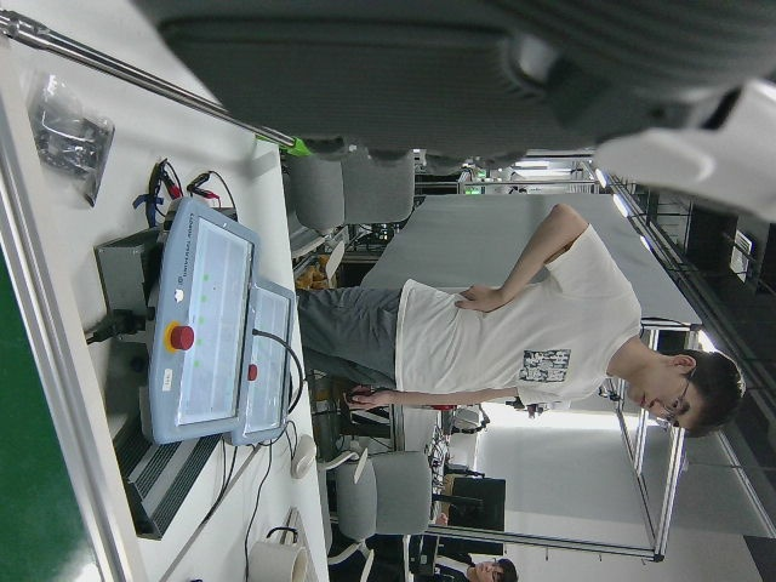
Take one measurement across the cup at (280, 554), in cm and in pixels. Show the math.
Physical size ~ 10.5 cm
Edge pixels: (250, 554), (307, 554)
Size in the image = 307 - 250 = 57 px
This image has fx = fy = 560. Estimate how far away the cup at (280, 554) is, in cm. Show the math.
Depth = focal length * physical size / size in the image = 560 * 10.5 / 57 = 103.2 cm
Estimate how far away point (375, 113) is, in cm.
9.3
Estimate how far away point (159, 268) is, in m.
0.68
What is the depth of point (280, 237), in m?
1.15
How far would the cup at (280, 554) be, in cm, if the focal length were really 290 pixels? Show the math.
Depth = focal length * physical size / size in the image = 290 * 10.5 / 57 = 53.4 cm
